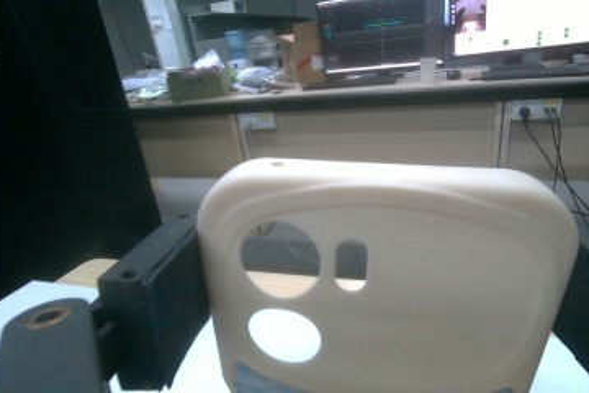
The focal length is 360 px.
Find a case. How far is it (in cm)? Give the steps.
Location: (390, 277)
Endpoints: (206, 275), (568, 275)
Size in the image = 568 - 206 = 362 px
Real size ≈ 7.9 cm
Distance = focal length · real size / size in the image = 360 · 7.9 / 362 = 7.9 cm
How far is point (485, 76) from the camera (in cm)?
146.8
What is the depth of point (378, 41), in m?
1.772
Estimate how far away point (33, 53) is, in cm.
115.6
